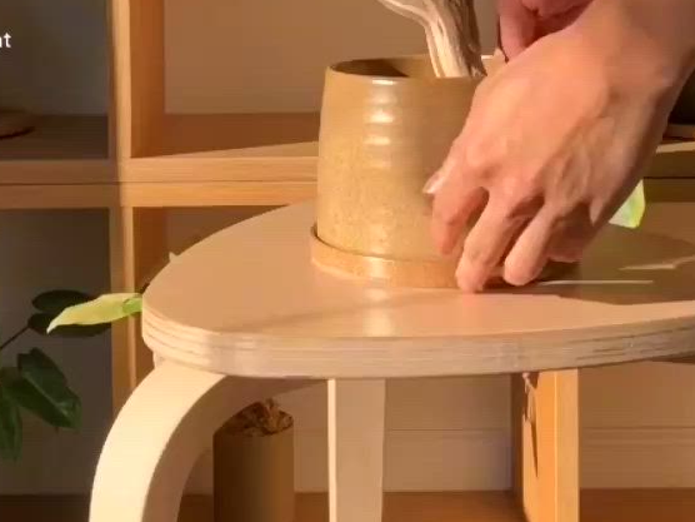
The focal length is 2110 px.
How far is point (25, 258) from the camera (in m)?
2.007
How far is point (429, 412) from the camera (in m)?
2.030
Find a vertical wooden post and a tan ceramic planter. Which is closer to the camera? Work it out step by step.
Vertical wooden post: at (548, 387), depth ≈ 174.3 cm
Tan ceramic planter: at (385, 168), depth ≈ 130.7 cm
Depths: 130.7 < 174.3
Answer: tan ceramic planter
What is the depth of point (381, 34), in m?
2.002
